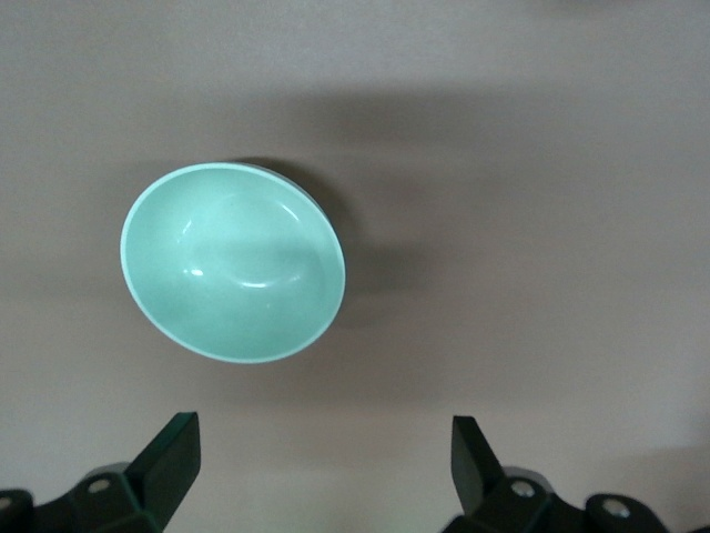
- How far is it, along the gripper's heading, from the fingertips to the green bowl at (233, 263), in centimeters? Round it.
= 15
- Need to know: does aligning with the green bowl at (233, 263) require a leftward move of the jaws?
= yes
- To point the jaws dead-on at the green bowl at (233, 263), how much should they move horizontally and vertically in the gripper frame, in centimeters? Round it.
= 8 left, then 5 up
